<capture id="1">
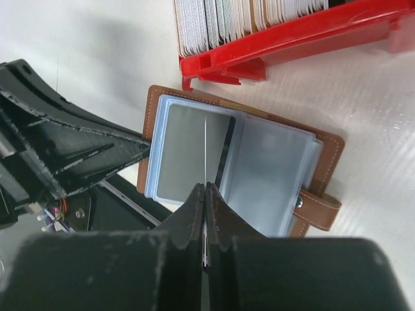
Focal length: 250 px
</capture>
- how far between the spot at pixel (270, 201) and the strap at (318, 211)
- 1.4 inches.
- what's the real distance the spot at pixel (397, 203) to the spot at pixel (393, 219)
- 0.4 inches.
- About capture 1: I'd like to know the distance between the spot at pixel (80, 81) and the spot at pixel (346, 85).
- 12.4 inches.
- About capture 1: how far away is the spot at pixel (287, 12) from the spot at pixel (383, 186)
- 4.9 inches.
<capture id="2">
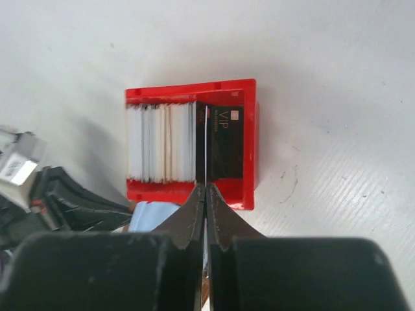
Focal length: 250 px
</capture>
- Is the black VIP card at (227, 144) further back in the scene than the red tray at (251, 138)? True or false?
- True.
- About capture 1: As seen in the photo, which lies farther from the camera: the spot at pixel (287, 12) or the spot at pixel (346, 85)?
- The spot at pixel (346, 85).
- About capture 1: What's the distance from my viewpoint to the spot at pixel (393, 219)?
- 6.3 inches.
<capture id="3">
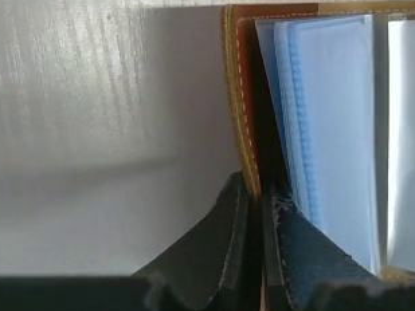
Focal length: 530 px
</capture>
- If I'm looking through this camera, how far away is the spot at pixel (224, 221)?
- 4.2 inches.
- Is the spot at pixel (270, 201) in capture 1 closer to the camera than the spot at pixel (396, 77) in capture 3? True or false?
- False.
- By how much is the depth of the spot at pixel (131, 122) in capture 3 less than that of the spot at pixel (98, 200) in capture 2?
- 6.9 inches.
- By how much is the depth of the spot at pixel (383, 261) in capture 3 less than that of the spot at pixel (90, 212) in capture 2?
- 6.1 inches.
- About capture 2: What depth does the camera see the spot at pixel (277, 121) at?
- 11.6 inches.
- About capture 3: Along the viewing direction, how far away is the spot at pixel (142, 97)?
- 6.2 inches.
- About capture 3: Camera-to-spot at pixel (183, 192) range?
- 6.7 inches.
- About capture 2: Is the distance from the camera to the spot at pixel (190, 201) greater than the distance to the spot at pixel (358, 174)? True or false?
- False.
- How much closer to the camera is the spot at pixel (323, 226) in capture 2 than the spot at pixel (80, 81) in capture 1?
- 1.9 inches.
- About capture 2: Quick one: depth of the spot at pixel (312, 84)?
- 11.0 inches.
